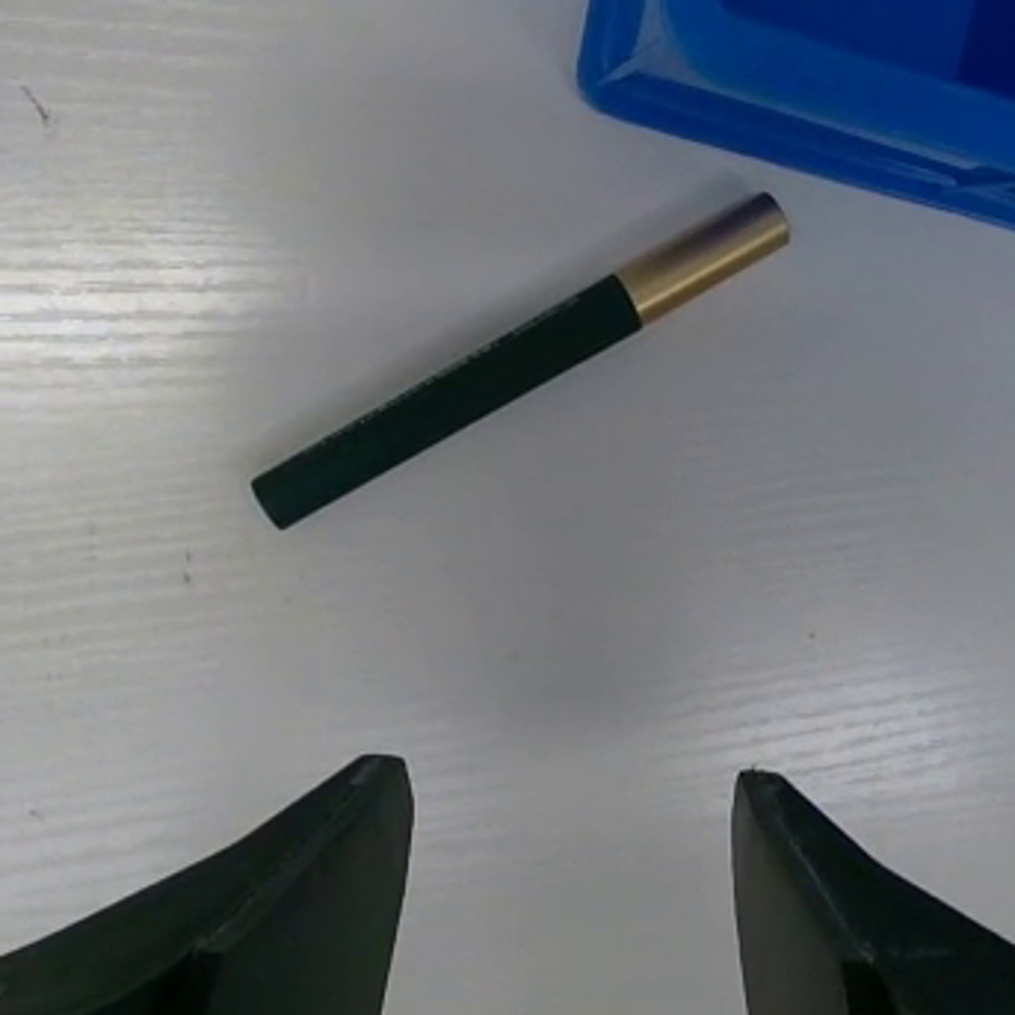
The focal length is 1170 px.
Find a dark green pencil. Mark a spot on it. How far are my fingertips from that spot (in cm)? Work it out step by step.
Where the fingertips would meet: pixel (562, 789), depth ≈ 14.9 cm
Dark green pencil: pixel (646, 291), depth ≈ 25.5 cm
Ahead = object depth - fingertip depth = 25.5 - 14.9 = 10.6 cm
Right of the fingertips ≈ 1.4 cm
Down from the fingertips ≈ -9.7 cm
Distance = √(ahead² + right² + down²) = √(10.6² + 1.4² + (-9.7)²) = 14.4 cm
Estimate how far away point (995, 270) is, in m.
0.283
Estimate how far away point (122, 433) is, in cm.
24.8
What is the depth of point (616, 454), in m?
0.275
